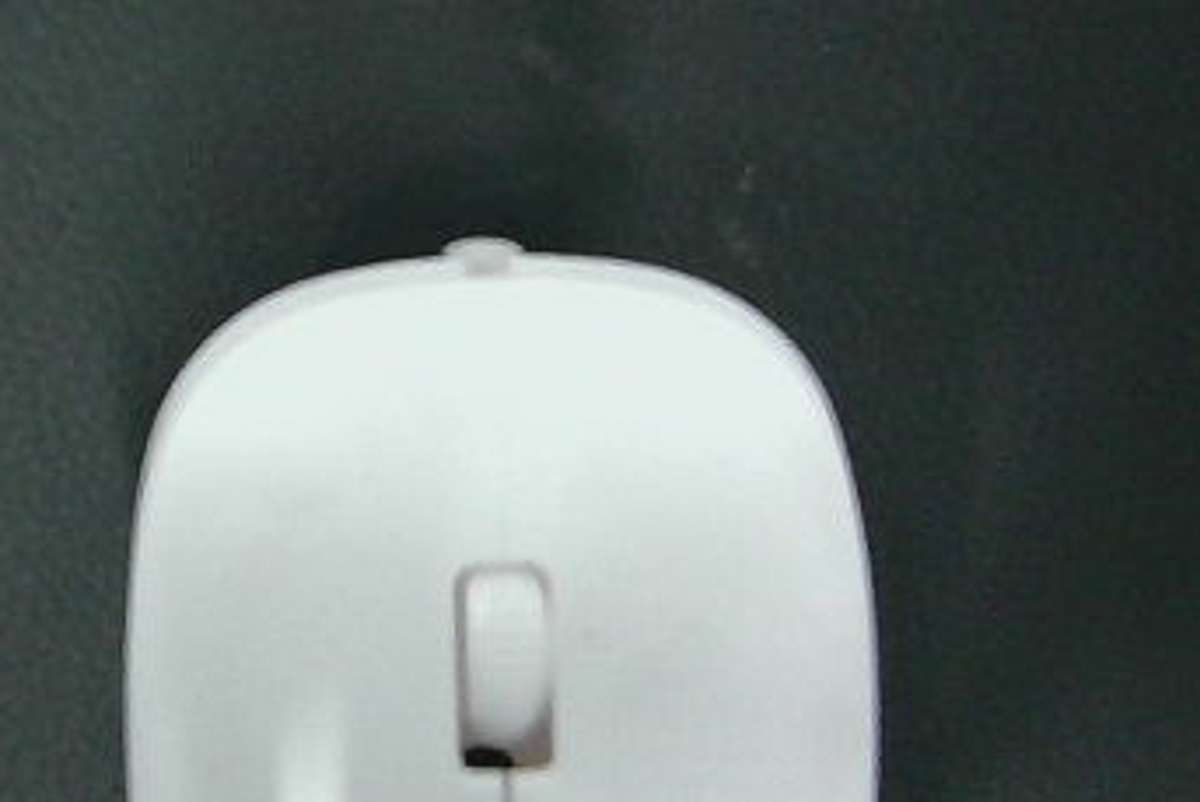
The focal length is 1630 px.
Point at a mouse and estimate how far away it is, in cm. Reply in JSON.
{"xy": [505, 597], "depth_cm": 12.3}
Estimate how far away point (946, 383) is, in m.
0.146
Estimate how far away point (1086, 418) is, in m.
0.148
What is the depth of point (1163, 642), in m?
0.155
